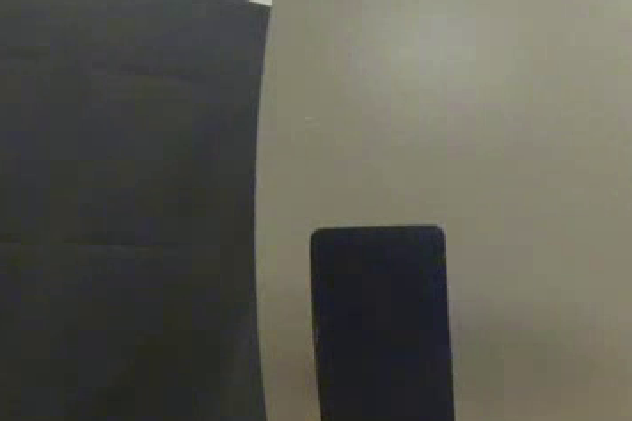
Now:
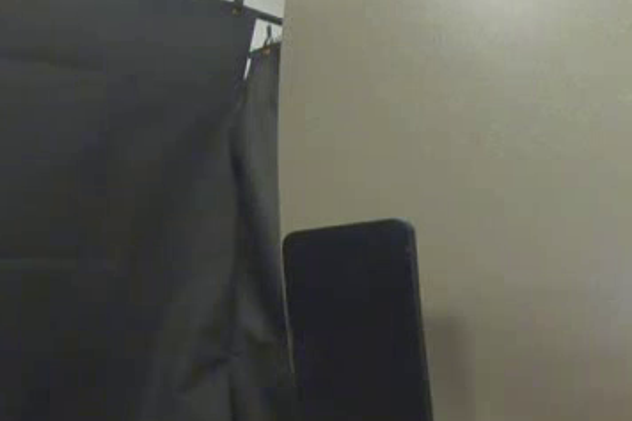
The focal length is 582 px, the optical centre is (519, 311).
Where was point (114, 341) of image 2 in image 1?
[206, 320]
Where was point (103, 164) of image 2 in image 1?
[200, 166]
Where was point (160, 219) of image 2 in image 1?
[250, 216]
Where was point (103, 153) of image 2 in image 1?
[200, 157]
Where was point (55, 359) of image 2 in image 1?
[153, 332]
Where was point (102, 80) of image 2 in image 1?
[196, 92]
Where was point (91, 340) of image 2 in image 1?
[186, 317]
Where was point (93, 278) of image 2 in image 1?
[189, 264]
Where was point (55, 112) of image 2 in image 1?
[155, 120]
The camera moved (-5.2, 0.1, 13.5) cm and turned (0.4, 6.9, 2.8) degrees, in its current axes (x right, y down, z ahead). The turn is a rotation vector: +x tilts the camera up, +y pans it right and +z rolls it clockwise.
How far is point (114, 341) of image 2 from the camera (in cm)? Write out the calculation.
Match in image 1: (206, 320)
Lens distortion: too large to triangulate
Depth ≈ 75.5 cm
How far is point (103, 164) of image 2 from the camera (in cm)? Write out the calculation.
Match in image 1: (200, 166)
Lens distortion: too large to triangulate
Depth ≈ 77.0 cm
